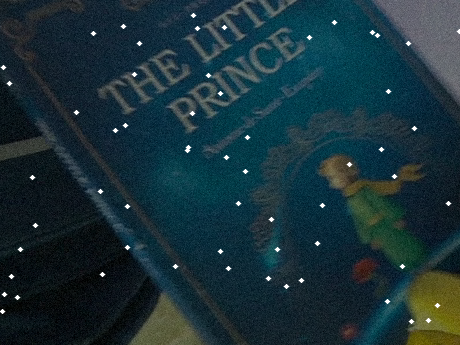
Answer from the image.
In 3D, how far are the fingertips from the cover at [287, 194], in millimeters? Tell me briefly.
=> Measured from the fingertips, the cover at [287, 194] is 91mm away.
